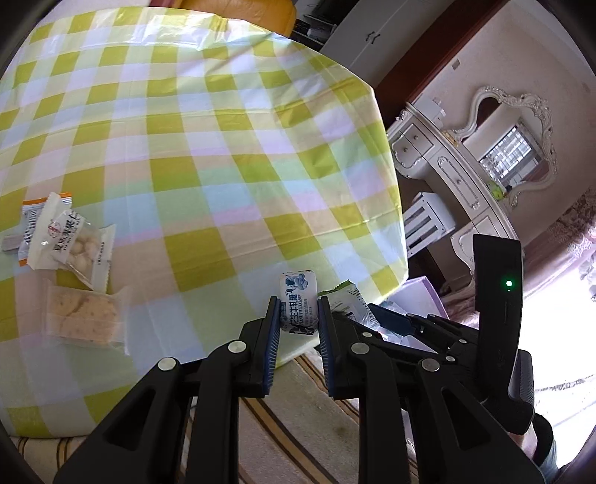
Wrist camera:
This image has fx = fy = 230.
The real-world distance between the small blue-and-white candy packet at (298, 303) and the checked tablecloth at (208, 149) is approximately 25.2 centimeters.
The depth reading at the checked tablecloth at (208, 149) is 27.1 centimeters.
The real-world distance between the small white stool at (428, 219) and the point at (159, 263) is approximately 122.4 centimeters.
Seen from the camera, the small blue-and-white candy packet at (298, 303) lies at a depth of 12.0 centimeters.
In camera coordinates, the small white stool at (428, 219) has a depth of 107.8 centimeters.
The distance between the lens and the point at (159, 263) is 17.0 centimeters.
